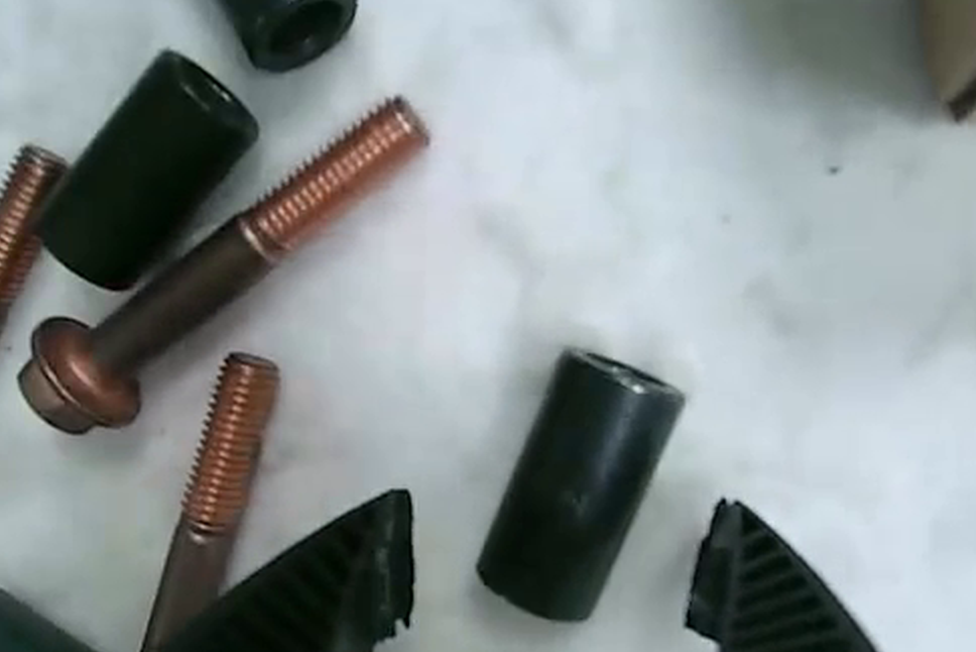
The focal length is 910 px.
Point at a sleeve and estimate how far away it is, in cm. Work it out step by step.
Pixel: (148, 166)
Edge pixels: (72, 272), (218, 81)
Size in the image = √((218 − 72)² + (272 − 81)²) = 240 px
Actual size ≈ 3.5 cm
Distance = focal length × actual size ÷ size in the image = 910 × 3.5 ÷ 240 = 13.3 cm
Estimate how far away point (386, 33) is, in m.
0.13
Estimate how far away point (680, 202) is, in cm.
12.1
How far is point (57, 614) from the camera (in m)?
0.16
